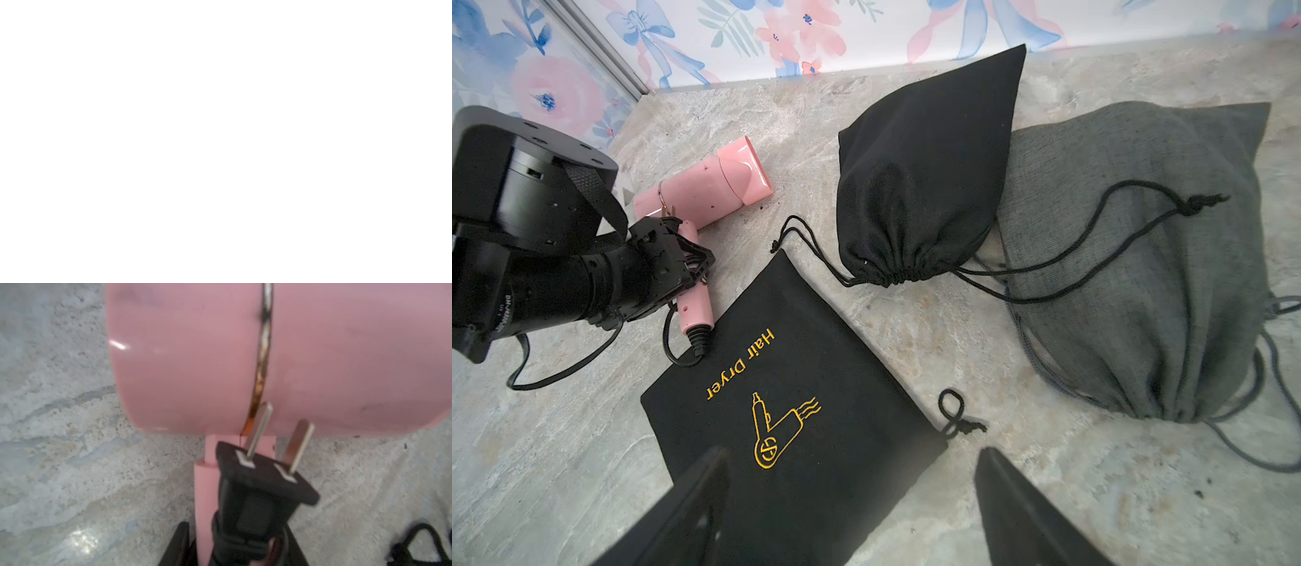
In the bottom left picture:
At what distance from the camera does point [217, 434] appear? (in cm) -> ~7.1 cm.
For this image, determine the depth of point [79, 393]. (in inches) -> ~4.0 in.
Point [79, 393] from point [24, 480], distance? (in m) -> ~0.048 m.
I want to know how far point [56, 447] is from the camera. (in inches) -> ~3.9 in.
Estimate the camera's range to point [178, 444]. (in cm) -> ~10.5 cm.
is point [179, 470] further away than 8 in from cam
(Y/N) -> N.
